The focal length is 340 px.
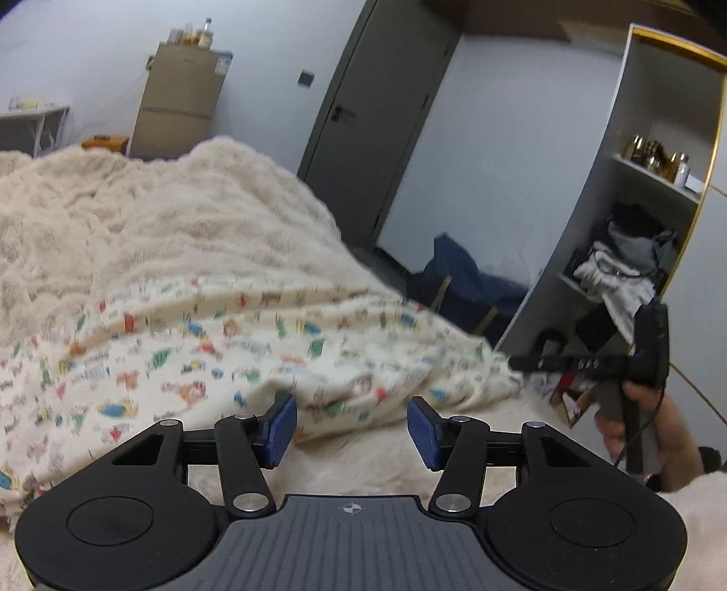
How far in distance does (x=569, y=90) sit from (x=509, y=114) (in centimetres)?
45.5

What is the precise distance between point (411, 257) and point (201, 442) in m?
2.514

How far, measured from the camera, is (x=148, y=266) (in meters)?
0.360

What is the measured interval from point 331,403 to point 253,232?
0.406m

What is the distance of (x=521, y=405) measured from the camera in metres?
0.301

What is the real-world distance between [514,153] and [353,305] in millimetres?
1940

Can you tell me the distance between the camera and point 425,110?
87.73 inches

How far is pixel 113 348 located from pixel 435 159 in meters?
2.495

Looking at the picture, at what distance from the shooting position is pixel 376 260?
2757 millimetres

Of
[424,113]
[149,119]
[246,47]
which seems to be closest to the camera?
[149,119]

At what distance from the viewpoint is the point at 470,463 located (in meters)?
0.076

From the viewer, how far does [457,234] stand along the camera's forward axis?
2112mm

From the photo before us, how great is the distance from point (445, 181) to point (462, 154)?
23.4 centimetres

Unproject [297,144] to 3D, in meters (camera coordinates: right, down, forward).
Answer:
(-0.355, -1.188, 2.034)

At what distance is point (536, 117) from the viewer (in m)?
1.532

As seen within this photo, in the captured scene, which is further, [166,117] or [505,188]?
[505,188]

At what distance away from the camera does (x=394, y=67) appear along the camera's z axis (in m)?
1.911

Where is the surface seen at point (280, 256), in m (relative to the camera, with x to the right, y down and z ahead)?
(-0.107, -0.101, 0.505)

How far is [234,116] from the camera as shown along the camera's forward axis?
1730 millimetres

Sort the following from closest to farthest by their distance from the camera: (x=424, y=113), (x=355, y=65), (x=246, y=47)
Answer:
(x=246, y=47) < (x=355, y=65) < (x=424, y=113)

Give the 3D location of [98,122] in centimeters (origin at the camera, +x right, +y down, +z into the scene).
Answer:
(-146.0, -116.5, 130.0)

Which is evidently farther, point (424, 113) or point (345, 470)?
point (424, 113)

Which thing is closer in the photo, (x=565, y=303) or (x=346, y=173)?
(x=565, y=303)
